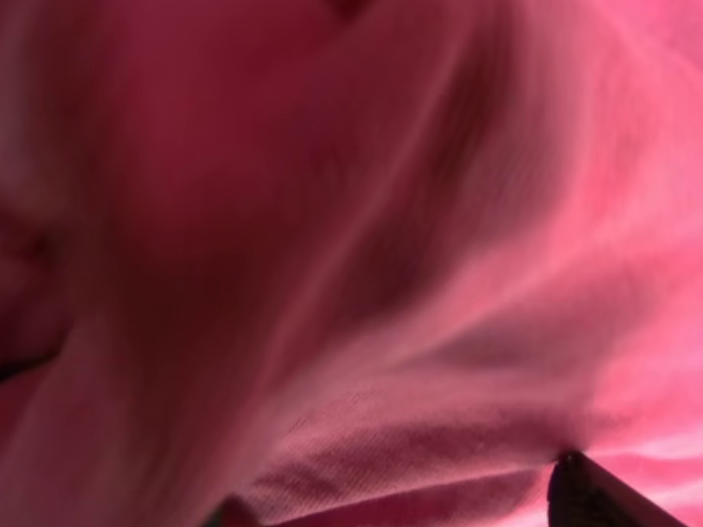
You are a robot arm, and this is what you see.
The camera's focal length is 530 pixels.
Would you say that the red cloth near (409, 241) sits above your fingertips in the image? Yes.
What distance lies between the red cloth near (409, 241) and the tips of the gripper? I'd put it at 1.7 in.
